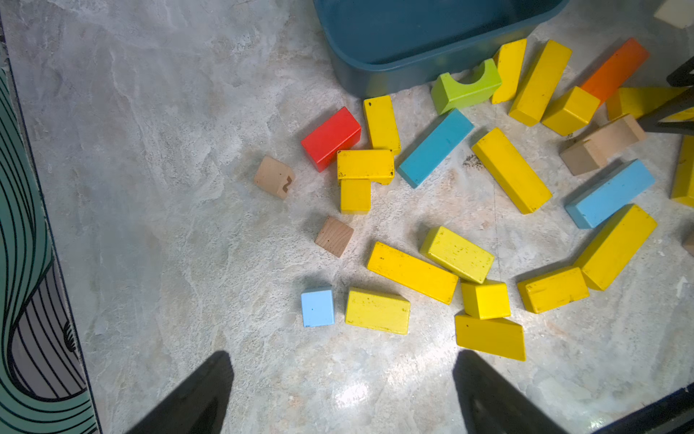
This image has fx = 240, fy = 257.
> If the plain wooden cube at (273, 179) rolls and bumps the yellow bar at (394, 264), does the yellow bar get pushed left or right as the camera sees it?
right
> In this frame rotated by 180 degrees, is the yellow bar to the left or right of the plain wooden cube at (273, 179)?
left
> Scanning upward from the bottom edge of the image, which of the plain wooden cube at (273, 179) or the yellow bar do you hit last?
the plain wooden cube
